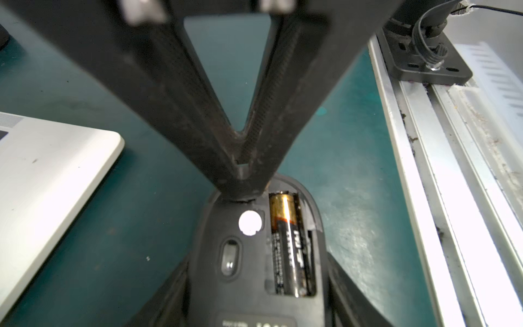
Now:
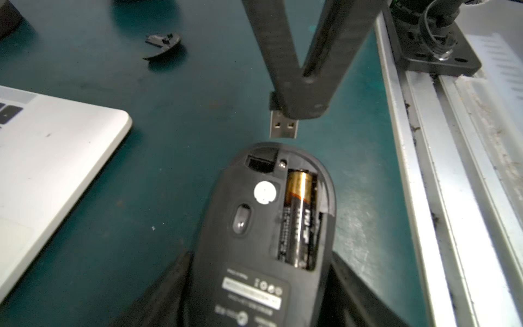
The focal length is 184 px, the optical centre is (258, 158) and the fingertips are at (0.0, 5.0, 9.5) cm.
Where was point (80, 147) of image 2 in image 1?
[68, 173]
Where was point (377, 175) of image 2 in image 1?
[379, 190]
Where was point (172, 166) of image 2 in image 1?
[167, 189]
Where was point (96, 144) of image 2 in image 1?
[85, 168]
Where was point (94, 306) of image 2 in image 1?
out of view
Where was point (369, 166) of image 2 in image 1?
[370, 181]
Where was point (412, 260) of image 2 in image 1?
[422, 281]
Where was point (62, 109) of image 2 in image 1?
[50, 132]
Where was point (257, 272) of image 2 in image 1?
[256, 315]
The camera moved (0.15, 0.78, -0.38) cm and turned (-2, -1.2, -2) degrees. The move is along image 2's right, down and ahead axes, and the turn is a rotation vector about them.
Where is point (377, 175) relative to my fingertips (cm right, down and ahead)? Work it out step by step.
Match in image 1: (379, 190)
Lens distortion: small
With the camera's turn undone = (379, 190) rotated by (2, 1.2, 2) degrees = (383, 188)
Parallax in y = 188 - 175 = 13 px
Pixels from centre = 188 - 158 = 30 px
Depth = (focal length * move down - pixels from centre * move ahead) / parallax = (184 * 0.78 - 30 * (-0.38)) / 13 = (143.52 - (-11.4)) / 13 = 154.92 / 13 = 11.9 cm
Right of the camera = (x - centre x) * depth / focal length = (377 - 258) * 11.9 / 184 = 7.7 cm
Down from the camera = (y - centre y) * depth / focal length = (175 - 158) * 11.9 / 184 = 1.1 cm
Offset = (right, down, depth) - fingertips = (7.7, 1.1, 11.9) - (0.0, 5.0, 9.5) = (7.7, -3.9, 2.4) cm
Between the fingers? no
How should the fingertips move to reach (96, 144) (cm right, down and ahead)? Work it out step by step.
Match in image 1: (85, 168)
Lens distortion: small, but non-square pixels can throw off triangulation
Estimated depth ≈ 13.0 cm
Right of the camera ≈ -11.6 cm
Down from the camera ≈ -1.0 cm
Offset = (right, down, depth) - fingertips = (-11.6, -1.0, 13.0) - (0.0, 5.0, 9.5) = (-11.6, -6.0, 3.5) cm
Between the fingers? no
